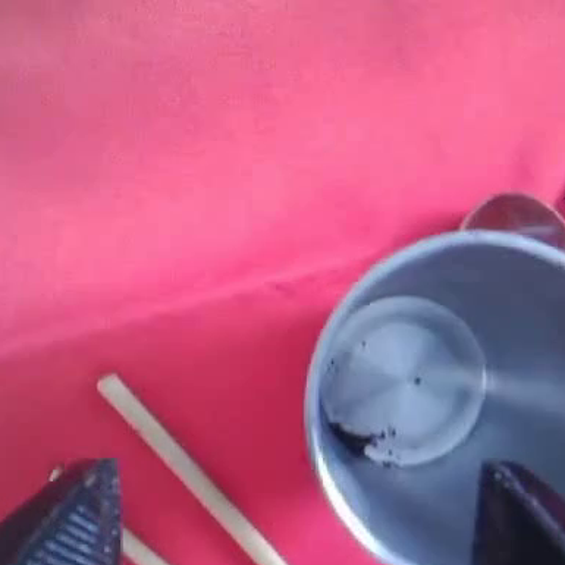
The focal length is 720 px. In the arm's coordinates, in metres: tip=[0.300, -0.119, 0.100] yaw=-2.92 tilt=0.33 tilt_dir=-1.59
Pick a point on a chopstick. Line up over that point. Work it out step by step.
Chopstick: at (112, 388)
Spot straight below the gripper: (272, 403)
Error right in the image ≈ -0.050 m
Error up in the image ≈ 0.006 m
Image right, in the arm's axes = (cos(yaw), sin(yaw)) = (cos(-2.92), sin(-2.92)) = (-0.976, -0.220)
Image up, in the arm's axes = (-sin(yaw), cos(yaw)) = (0.220, -0.976)
Move = error right · image right + error up · image up = -0.050 · (-0.976, -0.220) + 0.006 · (0.220, -0.976) = (0.050, 0.005) m
Target = tip + move = (0.300, -0.119) + (0.050, 0.005) = (0.350, -0.114) m
Length of the move = √(0.050² + 0.005²) = 0.050 m
Lined up before the move (within 0.02 m)? 0.050 ≥ 0.02, so no
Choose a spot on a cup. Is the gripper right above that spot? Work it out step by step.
Cup: at (477, 348)
Spot straight below the gripper: (272, 403)
Error right in the image ≈ 0.068 m
Error up in the image ≈ 0.018 m
Image right, in the arm's axes = (cos(yaw), sin(yaw)) = (cos(-2.92), sin(-2.92)) = (-0.976, -0.220)
Image up, in the arm's axes = (-sin(yaw), cos(yaw)) = (0.220, -0.976)
Move = error right · image right + error up · image up = 0.068 · (-0.976, -0.220) + 0.018 · (0.220, -0.976) = (-0.062, -0.033) m
Target = tip + move = (0.300, -0.119) + (-0.062, -0.033) = (0.238, -0.152) m
Length of the move = √((-0.062)² + (-0.033)²) = 0.070 m
Lined up (within 0.02 m)? 0.070 ≥ 0.02, so no
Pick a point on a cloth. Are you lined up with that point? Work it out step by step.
Cloth: at (82, 190)
Spot straight below the gripper: (272, 403)
Error right in the image ≈ -0.059 m
Error up in the image ≈ 0.067 m
Image right, in the arm's axes = (cos(yaw), sin(yaw)) = (cos(-2.92), sin(-2.92)) = (-0.976, -0.220)
Image up, in the arm's axes = (-sin(yaw), cos(yaw)) = (0.220, -0.976)
Move = error right · image right + error up · image up = -0.059 · (-0.976, -0.220) + 0.067 · (0.220, -0.976) = (0.072, -0.052) m
Target = tip + move = (0.300, -0.119) + (0.072, -0.052) = (0.372, -0.171) m
Length of the move = √(0.072² + (-0.052)²) = 0.089 m
Lined up (within 0.02 m)? 0.089 ≥ 0.02, so no
